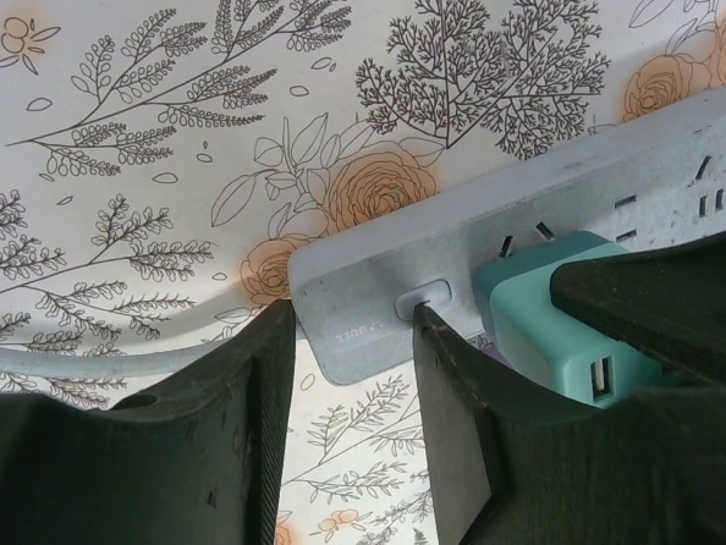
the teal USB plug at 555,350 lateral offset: Right 4.6 centimetres.
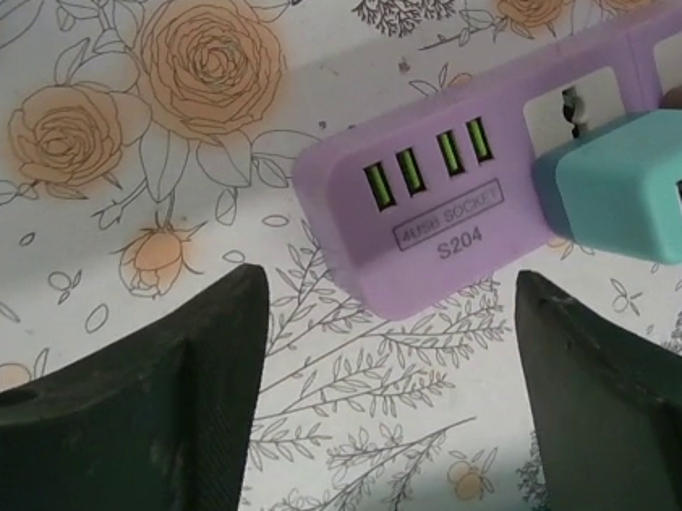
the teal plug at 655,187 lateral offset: Right 5.9 centimetres.
